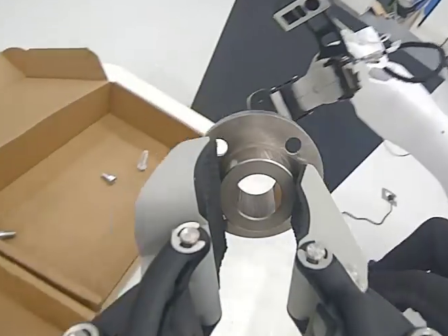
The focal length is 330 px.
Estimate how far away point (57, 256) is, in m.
0.397
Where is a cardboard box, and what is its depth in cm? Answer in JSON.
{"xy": [9, 142], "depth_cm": 39.8}
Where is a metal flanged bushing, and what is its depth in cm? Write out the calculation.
Position in the image: (266, 155)
Endpoints: (258, 111), (280, 233)
Apparent size = sqrt((280 - 258)^2 + (233 - 111)^2) = 124 px
Real size: about 5.2 cm
Distance from the camera = focal length * real size / apparent size = 330 * 5.2 / 124 = 13.8 cm
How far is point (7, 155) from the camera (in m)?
0.402
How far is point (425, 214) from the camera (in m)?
2.319
